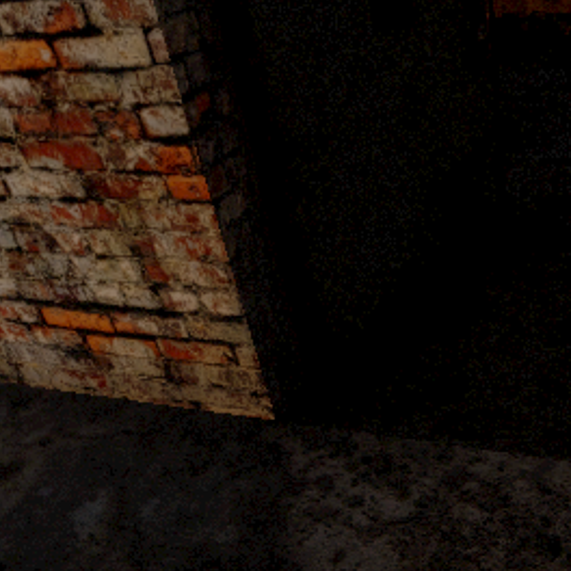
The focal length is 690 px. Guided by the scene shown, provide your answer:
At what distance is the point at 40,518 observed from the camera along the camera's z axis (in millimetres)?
2251

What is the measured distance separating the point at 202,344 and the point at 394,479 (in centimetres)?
79

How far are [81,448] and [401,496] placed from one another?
3.83 ft

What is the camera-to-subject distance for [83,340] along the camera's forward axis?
2.69 m

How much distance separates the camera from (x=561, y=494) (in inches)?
69.6

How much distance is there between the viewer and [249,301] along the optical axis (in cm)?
224

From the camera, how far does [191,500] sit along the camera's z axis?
7.04ft

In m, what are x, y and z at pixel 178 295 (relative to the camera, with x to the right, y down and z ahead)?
(-0.31, 0.04, 2.33)

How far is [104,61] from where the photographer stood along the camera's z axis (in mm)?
2019

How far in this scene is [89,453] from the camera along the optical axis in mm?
2493

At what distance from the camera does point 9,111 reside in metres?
2.29

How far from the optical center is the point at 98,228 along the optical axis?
7.72ft

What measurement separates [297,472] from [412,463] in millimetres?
355

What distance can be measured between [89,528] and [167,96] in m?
1.25

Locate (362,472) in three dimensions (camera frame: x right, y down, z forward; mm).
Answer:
(244, 572, 2058)

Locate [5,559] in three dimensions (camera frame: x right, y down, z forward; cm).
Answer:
(-76, 79, 213)
